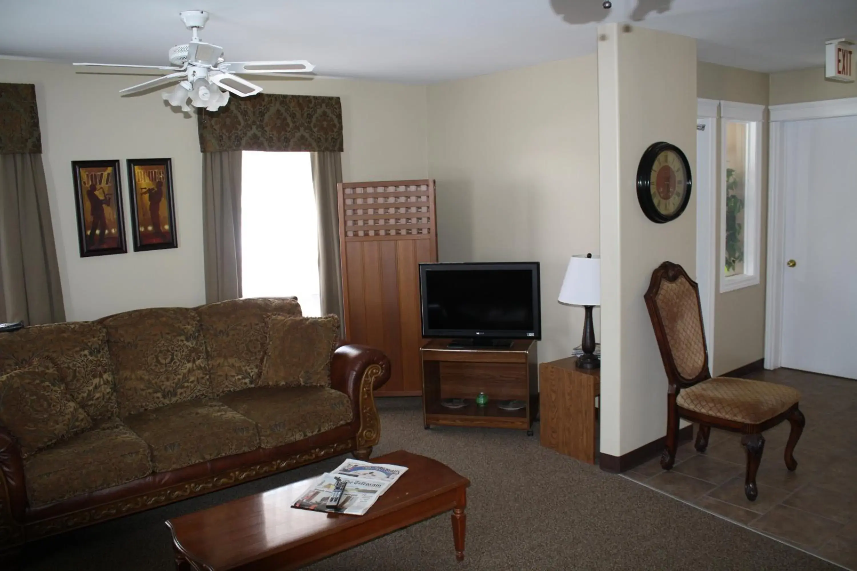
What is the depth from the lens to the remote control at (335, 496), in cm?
279.9
